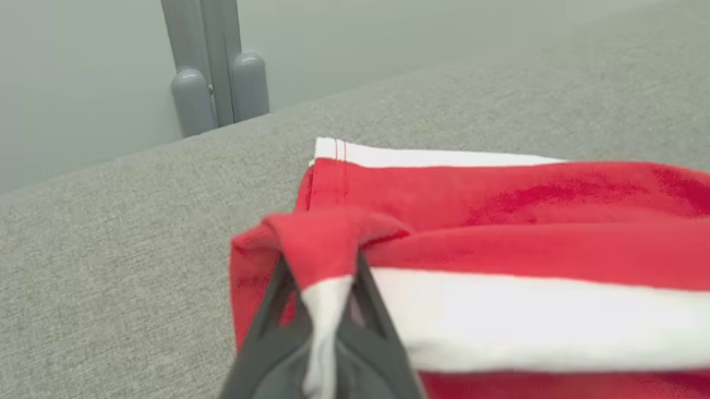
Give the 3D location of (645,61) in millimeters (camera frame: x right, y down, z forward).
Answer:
(200, -95, 391)

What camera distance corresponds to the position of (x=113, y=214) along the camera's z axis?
0.253m

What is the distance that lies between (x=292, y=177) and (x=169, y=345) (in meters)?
0.112

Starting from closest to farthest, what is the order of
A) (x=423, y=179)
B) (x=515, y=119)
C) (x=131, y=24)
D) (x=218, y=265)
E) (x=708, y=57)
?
1. (x=218, y=265)
2. (x=423, y=179)
3. (x=515, y=119)
4. (x=708, y=57)
5. (x=131, y=24)

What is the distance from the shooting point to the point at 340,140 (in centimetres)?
30.4

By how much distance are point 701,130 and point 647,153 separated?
4.9 cm

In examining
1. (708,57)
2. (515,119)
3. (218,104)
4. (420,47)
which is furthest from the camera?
(420,47)

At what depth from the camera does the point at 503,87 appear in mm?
356

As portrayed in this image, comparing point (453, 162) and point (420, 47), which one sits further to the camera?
point (420, 47)

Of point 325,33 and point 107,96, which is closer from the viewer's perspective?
point 107,96

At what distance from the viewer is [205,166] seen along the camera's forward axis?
0.284 meters

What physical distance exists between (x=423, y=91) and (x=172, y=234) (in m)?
0.189

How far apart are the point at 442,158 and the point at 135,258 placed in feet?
0.538

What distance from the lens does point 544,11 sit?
2.517 ft

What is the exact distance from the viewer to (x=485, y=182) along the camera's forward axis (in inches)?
10.52

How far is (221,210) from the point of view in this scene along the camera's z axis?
10.10 inches

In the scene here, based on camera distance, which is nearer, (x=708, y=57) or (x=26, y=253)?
(x=26, y=253)

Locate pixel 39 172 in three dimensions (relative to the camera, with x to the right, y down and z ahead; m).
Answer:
(-0.337, -0.030, 0.540)

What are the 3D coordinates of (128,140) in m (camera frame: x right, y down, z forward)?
(-0.251, -0.066, 0.572)

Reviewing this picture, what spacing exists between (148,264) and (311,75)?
455 millimetres

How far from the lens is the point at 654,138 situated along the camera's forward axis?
316 mm

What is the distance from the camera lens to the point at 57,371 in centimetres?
18.8

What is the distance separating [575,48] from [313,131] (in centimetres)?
21.7
